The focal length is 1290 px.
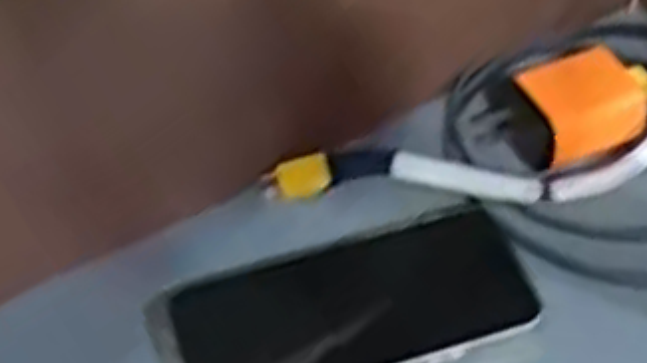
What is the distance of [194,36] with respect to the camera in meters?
0.525

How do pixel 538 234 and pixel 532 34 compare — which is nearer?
pixel 538 234

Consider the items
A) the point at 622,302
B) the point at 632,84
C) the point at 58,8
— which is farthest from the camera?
the point at 632,84

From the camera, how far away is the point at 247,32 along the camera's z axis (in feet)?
1.771

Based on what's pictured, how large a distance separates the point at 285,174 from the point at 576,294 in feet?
0.468

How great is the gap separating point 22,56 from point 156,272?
0.123 metres

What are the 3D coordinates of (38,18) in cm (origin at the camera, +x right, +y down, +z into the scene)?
(-10.3, -5.9, 47.5)

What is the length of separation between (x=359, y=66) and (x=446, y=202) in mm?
74

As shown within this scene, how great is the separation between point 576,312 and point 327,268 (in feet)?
0.348

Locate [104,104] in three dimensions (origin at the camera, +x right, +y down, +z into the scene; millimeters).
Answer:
(-87, -31, 522)

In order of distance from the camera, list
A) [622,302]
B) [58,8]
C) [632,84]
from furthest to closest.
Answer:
[632,84] → [622,302] → [58,8]

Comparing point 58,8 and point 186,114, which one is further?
point 186,114

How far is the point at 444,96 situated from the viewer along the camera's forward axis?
2.062 feet

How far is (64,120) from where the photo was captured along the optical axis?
0.515 meters

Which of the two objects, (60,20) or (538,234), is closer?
(60,20)

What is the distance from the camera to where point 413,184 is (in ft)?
1.902

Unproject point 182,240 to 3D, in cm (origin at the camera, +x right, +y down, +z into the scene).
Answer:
(-6.2, 2.6, 57.4)

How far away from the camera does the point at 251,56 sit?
0.550m

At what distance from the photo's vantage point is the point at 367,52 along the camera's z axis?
587 millimetres

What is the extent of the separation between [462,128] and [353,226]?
7.6 cm

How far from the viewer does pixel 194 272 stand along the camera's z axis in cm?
56.7

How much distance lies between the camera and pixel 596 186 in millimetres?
568

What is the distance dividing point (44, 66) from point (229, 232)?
0.126 metres
